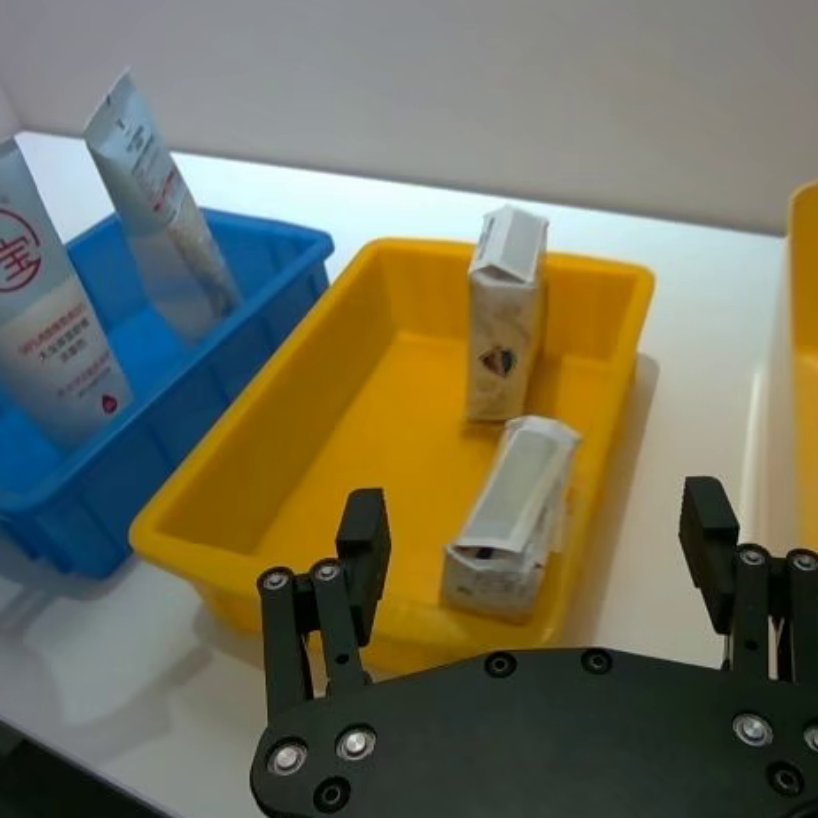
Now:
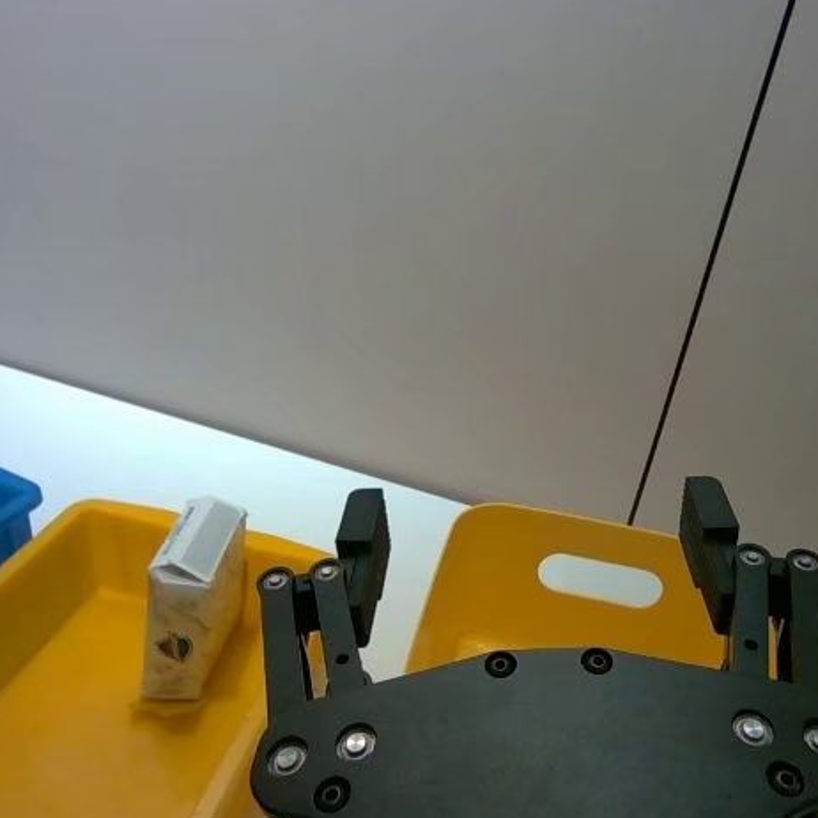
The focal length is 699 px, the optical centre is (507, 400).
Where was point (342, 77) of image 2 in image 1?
out of view
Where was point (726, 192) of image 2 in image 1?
out of view
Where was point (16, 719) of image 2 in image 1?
[361, 442]
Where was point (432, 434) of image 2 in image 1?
[707, 152]
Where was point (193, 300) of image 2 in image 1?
[427, 38]
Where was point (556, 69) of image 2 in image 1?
out of view
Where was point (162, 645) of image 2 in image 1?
[486, 359]
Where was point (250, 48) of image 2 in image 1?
out of view
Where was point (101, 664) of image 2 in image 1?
[421, 397]
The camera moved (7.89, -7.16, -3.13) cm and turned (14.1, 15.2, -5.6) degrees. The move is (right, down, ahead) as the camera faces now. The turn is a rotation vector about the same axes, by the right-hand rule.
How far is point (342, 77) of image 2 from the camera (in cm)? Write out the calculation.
Same point in image 1: out of view, so can't triangulate
Depth by eye ~ 47.0 cm
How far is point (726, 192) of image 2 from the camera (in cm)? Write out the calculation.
Same point in image 1: out of view, so can't triangulate
Depth by eye ~ 44.5 cm
